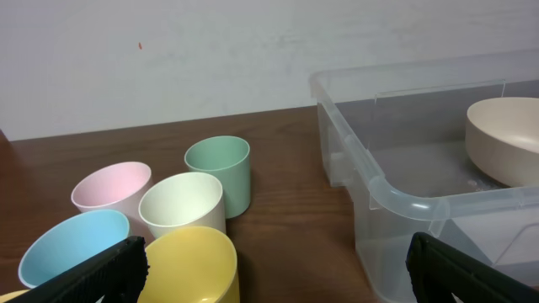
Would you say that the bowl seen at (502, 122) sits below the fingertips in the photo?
No
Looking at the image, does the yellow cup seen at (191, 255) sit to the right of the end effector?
No
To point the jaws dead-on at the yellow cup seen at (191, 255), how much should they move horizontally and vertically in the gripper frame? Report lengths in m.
0.066 m left / 0.105 m down
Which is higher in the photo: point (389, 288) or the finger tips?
The finger tips
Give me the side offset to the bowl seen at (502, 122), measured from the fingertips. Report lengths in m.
0.304 m right
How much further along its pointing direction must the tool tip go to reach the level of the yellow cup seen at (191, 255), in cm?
9.5 cm
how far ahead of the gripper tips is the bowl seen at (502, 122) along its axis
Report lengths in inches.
10.5 in
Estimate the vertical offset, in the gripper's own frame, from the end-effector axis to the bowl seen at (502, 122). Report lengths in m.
0.049 m down
